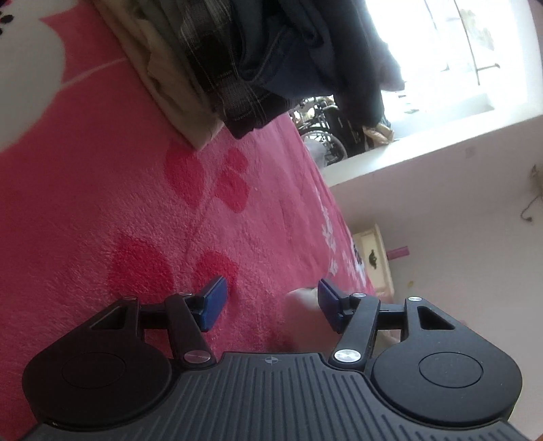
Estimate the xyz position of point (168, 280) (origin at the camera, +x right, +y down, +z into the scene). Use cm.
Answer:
(-5.5, 3.2, 12.4)

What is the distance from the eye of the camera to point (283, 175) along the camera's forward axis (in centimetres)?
34.6

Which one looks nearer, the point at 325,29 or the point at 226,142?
the point at 325,29

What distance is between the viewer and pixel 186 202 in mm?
156

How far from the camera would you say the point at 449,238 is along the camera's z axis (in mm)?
1592

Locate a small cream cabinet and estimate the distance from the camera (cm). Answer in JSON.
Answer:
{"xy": [373, 257], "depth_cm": 150.3}

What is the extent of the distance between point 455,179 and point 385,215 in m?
0.612

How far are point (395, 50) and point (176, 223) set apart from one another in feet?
10.127

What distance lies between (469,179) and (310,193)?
1709 millimetres

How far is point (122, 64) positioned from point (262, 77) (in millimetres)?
97

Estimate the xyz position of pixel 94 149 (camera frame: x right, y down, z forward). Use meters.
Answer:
(-0.087, -0.035, 0.097)

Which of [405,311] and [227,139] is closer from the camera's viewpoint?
[405,311]

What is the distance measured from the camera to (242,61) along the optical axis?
134 mm

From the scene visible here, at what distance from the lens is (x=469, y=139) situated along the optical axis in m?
1.249

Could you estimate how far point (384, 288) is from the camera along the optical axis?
4.266 feet

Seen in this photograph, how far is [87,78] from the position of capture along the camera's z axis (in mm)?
94

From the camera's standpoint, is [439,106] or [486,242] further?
[439,106]

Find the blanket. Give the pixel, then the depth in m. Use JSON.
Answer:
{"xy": [101, 203], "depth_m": 0.097}

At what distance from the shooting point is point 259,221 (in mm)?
246

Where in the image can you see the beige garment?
(302, 299)
